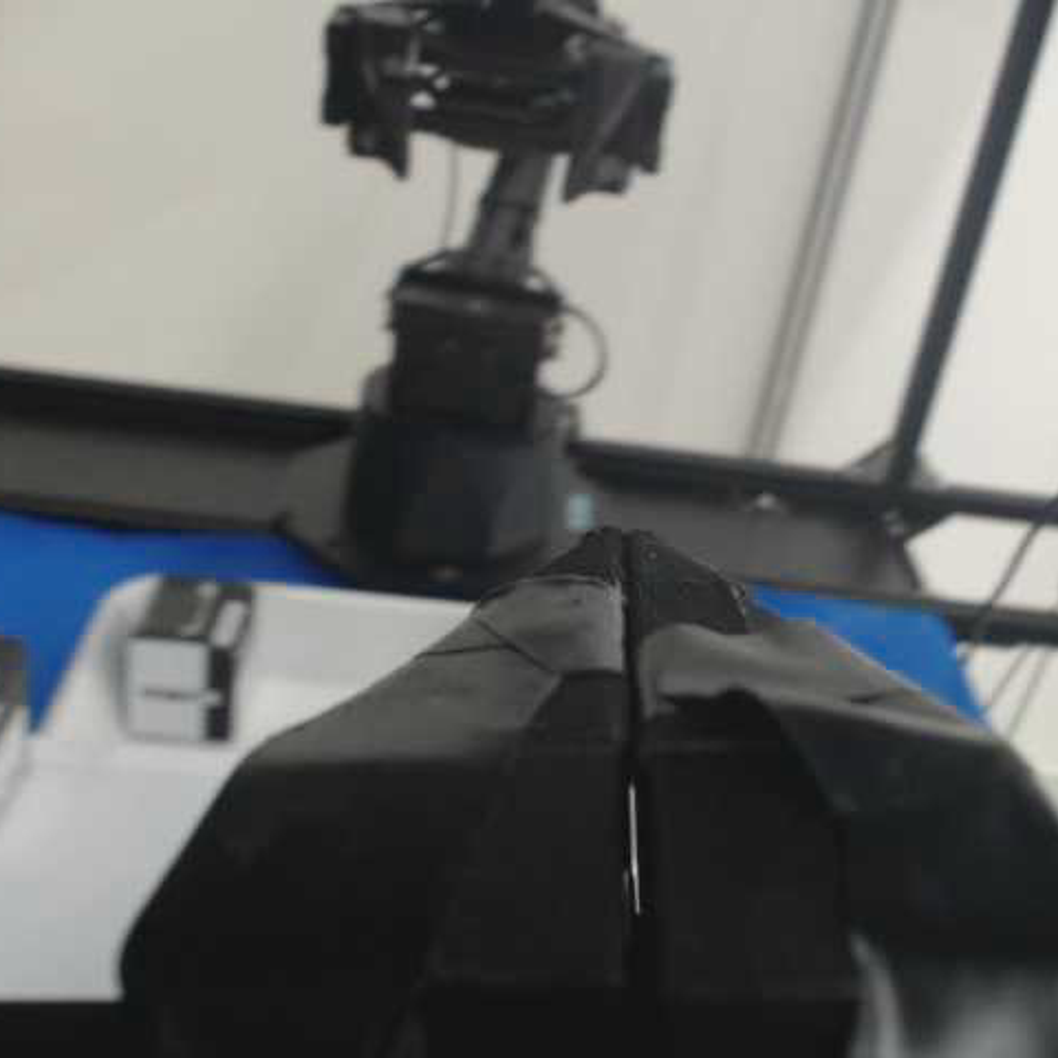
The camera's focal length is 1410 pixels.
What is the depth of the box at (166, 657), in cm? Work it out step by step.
Actual size ≈ 5.0 cm
Opposite edges: (126, 653), (239, 665)
Apparent size = √((239 − 126)² + (665 − 653)²) = 114 px
Distance from the camera = focal length × actual size / apparent size = 1410 × 5.0 / 114 = 61.8 cm
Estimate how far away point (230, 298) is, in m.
1.491
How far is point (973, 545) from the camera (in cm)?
177.0
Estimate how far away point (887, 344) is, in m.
1.571
